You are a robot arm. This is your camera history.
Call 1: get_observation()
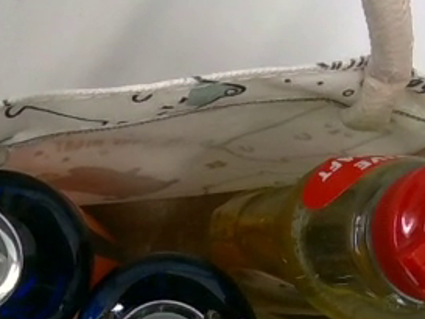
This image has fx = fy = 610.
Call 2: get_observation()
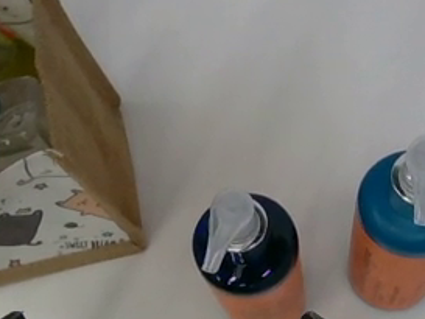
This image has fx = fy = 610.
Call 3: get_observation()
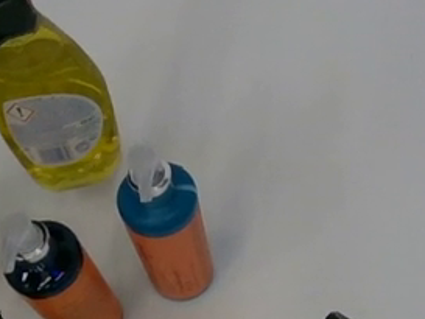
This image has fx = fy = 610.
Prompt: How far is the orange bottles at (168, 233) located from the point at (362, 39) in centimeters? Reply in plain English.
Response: Looks like 35.1 cm.

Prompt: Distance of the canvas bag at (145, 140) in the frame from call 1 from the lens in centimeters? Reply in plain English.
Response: That's 20.5 cm.

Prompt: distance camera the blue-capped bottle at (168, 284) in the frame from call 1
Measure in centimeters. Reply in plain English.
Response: Estimated at 17.0 cm.

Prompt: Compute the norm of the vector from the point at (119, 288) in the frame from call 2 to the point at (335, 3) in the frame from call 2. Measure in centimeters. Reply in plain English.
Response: Estimated: 29.8 cm.

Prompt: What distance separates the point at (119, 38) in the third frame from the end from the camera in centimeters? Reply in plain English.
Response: Somewhere near 33.0 cm.

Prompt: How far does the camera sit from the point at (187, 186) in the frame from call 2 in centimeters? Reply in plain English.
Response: Somewhere near 48.5 cm.

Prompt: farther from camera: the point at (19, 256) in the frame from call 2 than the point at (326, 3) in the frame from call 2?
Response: No.

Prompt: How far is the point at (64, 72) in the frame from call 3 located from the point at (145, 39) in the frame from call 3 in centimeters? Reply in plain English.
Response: It's about 26.2 cm.

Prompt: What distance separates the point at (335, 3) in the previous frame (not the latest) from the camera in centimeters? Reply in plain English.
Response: Depth: 53.9 cm.

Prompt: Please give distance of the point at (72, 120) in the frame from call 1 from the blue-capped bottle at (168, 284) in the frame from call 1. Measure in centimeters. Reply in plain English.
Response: Straight line: 5.5 cm.

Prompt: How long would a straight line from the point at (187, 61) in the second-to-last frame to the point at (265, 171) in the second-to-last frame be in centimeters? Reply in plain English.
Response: My estimate is 12.7 cm.

